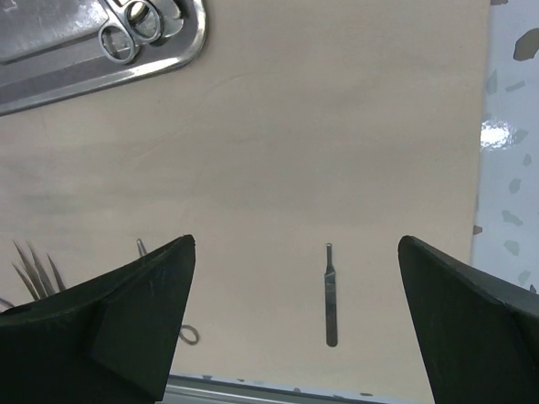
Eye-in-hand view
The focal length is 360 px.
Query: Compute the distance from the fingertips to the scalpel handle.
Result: 20.7 cm.
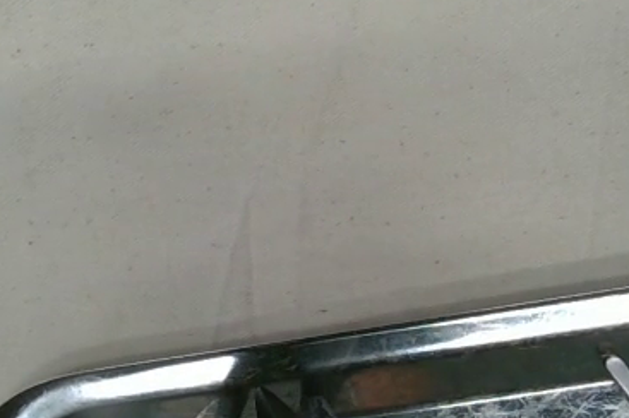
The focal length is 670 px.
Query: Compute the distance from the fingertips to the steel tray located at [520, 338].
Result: 5.5 cm.
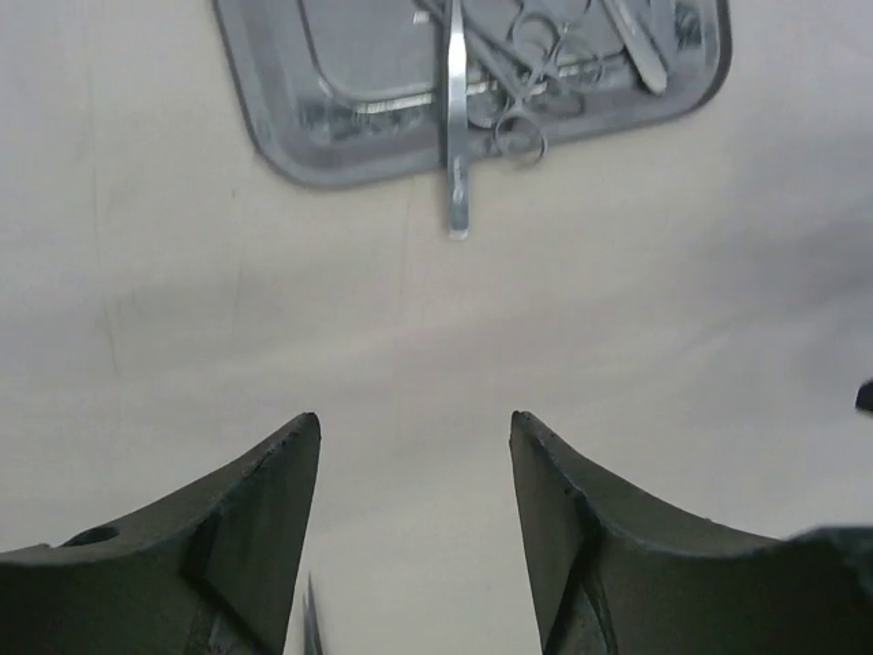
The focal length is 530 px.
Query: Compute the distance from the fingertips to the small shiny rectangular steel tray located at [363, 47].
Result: 18.9 cm.
